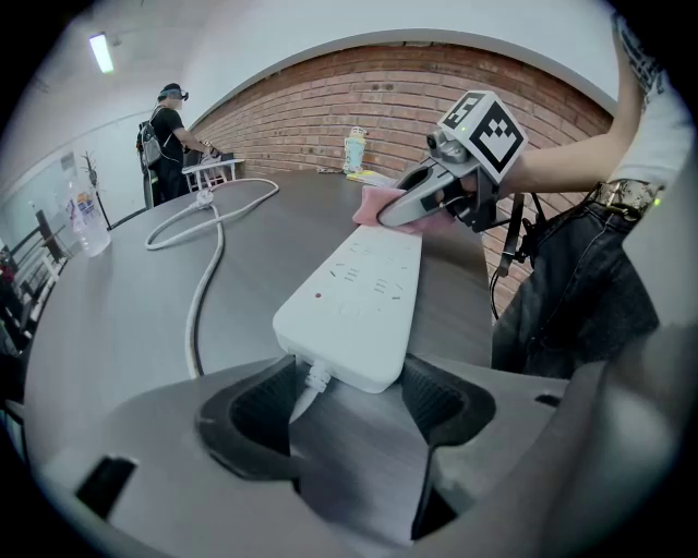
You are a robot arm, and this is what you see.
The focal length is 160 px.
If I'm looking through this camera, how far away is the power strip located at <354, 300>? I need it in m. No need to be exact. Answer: 0.12 meters.
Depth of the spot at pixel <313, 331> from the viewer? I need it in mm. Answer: 94 millimeters.
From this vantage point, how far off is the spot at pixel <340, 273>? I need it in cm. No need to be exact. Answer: 14 centimeters.
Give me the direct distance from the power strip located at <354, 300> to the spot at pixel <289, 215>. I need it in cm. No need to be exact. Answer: 24 centimeters.
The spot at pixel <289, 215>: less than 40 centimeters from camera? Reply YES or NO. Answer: YES.
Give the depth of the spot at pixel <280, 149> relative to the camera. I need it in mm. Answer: 1011 millimeters.
